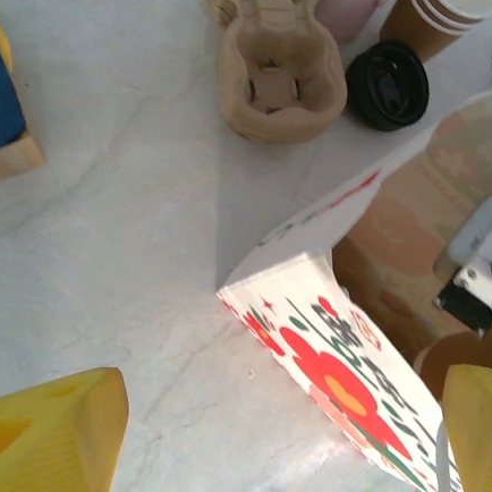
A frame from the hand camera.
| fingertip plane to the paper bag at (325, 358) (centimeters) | 11.7 |
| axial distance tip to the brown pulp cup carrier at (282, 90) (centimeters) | 35.8 |
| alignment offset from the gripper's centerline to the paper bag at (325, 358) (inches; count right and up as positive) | 1.0, -4.0 |
